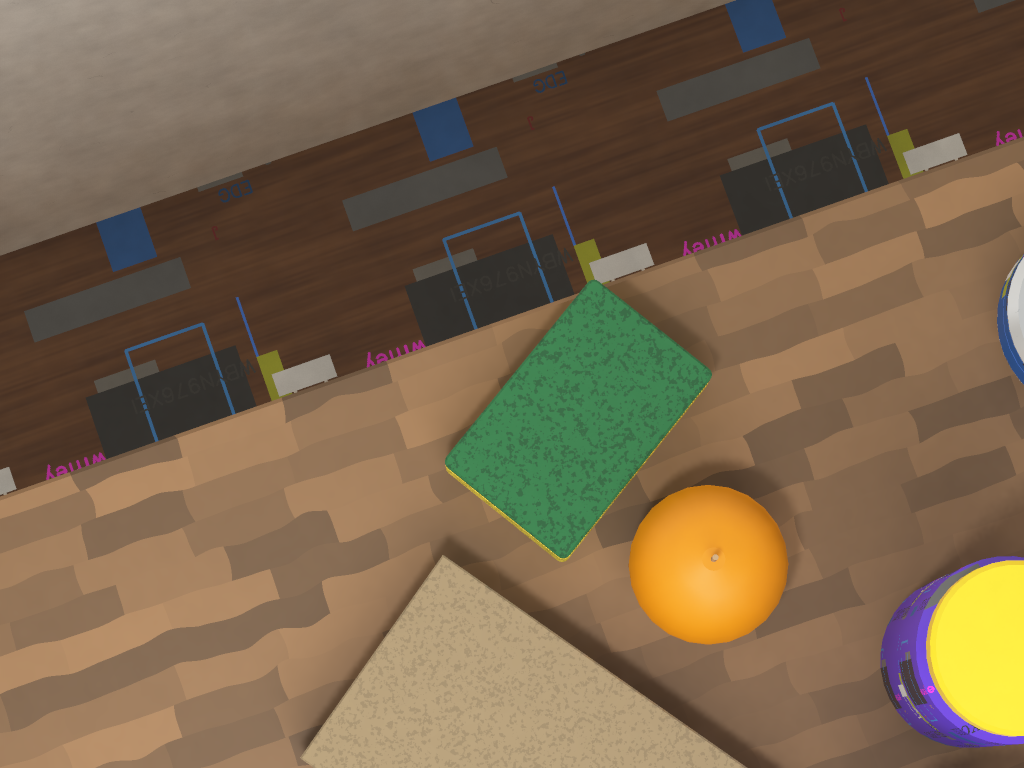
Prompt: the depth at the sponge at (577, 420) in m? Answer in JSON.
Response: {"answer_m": 1.27}

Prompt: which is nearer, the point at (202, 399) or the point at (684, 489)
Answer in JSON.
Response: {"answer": "point at (684, 489)"}

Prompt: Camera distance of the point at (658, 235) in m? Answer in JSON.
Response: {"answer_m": 2.26}

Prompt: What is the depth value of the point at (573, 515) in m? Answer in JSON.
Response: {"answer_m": 1.27}

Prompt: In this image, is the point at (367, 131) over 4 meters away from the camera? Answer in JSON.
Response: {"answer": false}

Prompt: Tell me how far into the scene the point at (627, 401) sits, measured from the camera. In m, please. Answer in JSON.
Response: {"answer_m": 1.28}

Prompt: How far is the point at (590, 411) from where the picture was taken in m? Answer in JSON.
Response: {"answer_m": 1.27}

